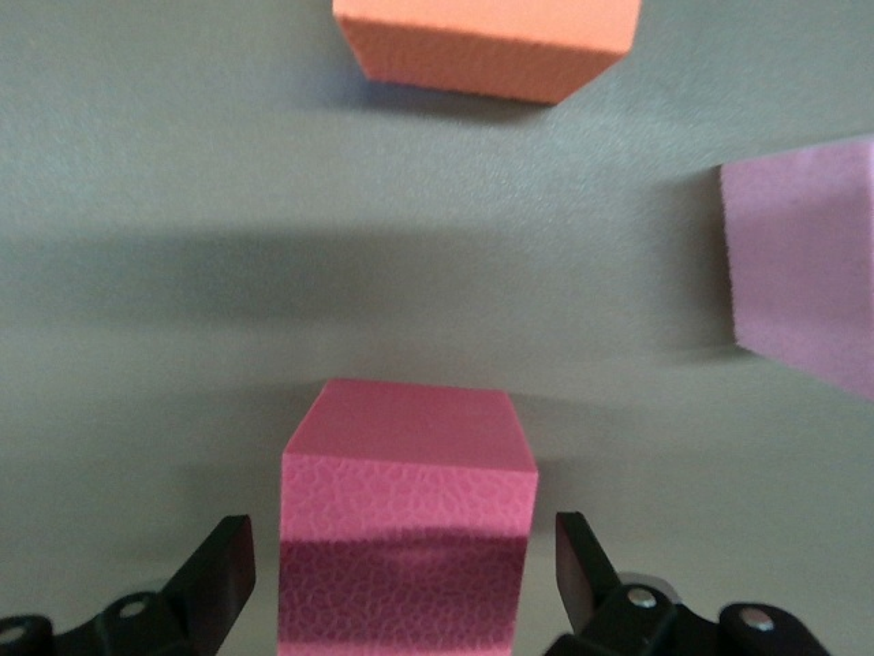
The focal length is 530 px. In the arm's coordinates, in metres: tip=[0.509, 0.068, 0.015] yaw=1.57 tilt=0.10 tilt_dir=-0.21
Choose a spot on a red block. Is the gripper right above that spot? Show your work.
Red block: at (407, 466)
Going straight down, the gripper lands at: (405, 522)
Gap right in the image ≈ 0.004 m
Gap up in the image ≈ 0.037 m
Image right, in the arm's axes = (cos(yaw), sin(yaw)) = (cos(1.57), sin(1.57)) = (0.001, 1.000)
Image up, in the arm's axes = (-sin(yaw), cos(yaw)) = (-1.000, 0.001)
Move = gap right * image right + gap up * image up = 0.004 * (0.001, 1.000) + 0.037 * (-1.000, 0.001) = (-0.037, 0.004) m
Goal = tip + move = (0.509, 0.068) + (-0.037, 0.004) = (0.472, 0.072) m
Distance to move = sqrt((-0.037)^2 + 0.004^2) = 0.037 m
Lined up (within 0.02 m)? 0.037 >= 0.02, so no
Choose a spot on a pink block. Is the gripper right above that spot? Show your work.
Pink block: at (806, 272)
Going straight down, the gripper lands at: (405, 522)
Gap right in the image ≈ 0.101 m
Gap up in the image ≈ 0.079 m
Image right, in the arm's axes = (cos(yaw), sin(yaw)) = (cos(1.57), sin(1.57)) = (0.001, 1.000)
Image up, in the arm's axes = (-sin(yaw), cos(yaw)) = (-1.000, 0.001)
Move = gap right * image right + gap up * image up = 0.101 * (0.001, 1.000) + 0.079 * (-1.000, 0.001) = (-0.079, 0.101) m
Goal = tip + move = (0.509, 0.068) + (-0.079, 0.101) = (0.430, 0.169) m
Distance to move = sqrt((-0.079)^2 + 0.101^2) = 0.128 m
Lined up (within 0.02 m)? 0.128 >= 0.02, so no
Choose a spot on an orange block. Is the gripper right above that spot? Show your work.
Orange block: at (485, 43)
Going straight down, the gripper lands at: (405, 522)
Gap right in the image ≈ 0.021 m
Gap up in the image ≈ 0.127 m
Image right, in the arm's axes = (cos(yaw), sin(yaw)) = (cos(1.57), sin(1.57)) = (0.001, 1.000)
Image up, in the arm's axes = (-sin(yaw), cos(yaw)) = (-1.000, 0.001)
Move = gap right * image right + gap up * image up = 0.021 * (0.001, 1.000) + 0.127 * (-1.000, 0.001) = (-0.127, 0.021) m
Goal = tip + move = (0.509, 0.068) + (-0.127, 0.021) = (0.382, 0.089) m
Distance to move = sqrt((-0.127)^2 + 0.021^2) = 0.129 m
Lined up (within 0.02 m)? 0.129 >= 0.02, so no
